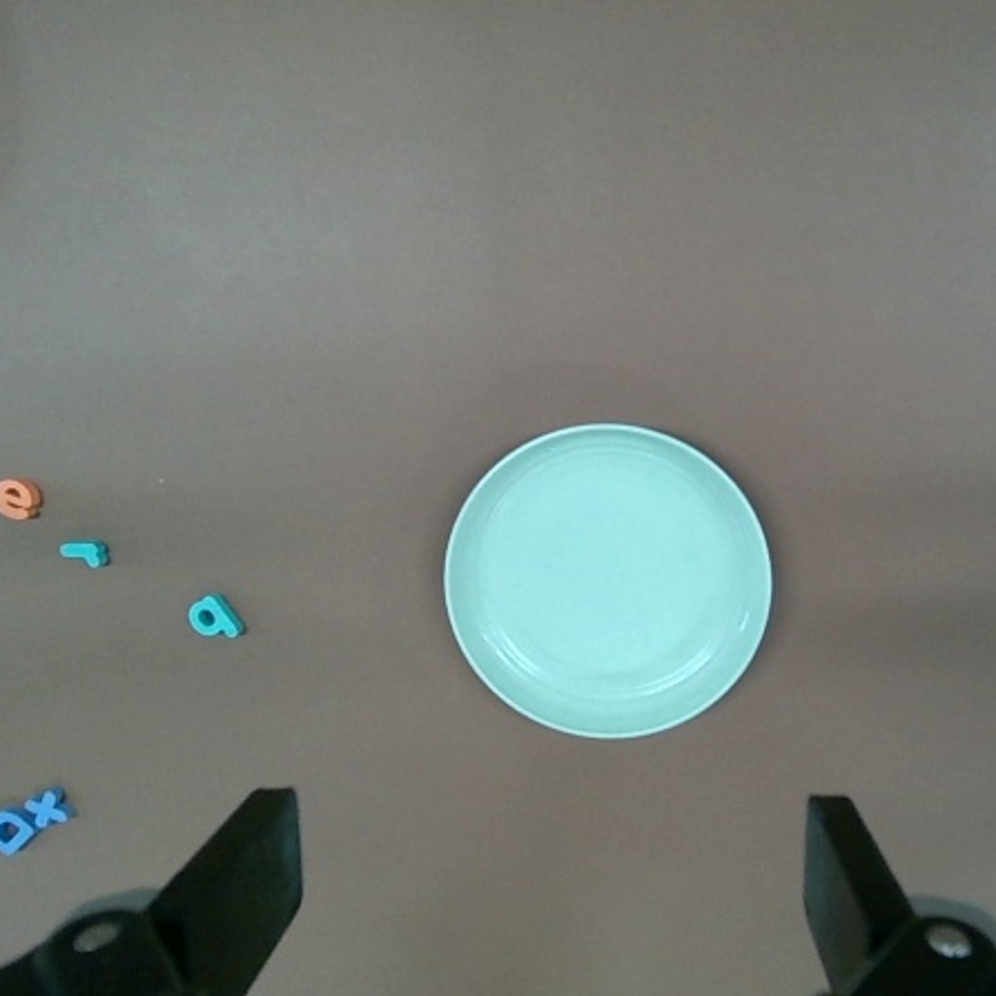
**Question:** How wide is the blue plate near (x=604, y=562) from the gripper's point of view? Report lengths in centimetres. Number only.
**Answer:** 19.6

**Question:** Let me know the depth of the blue plate near (x=604, y=562). Report lengths in centimetres. Number only.
**Answer:** 53.9

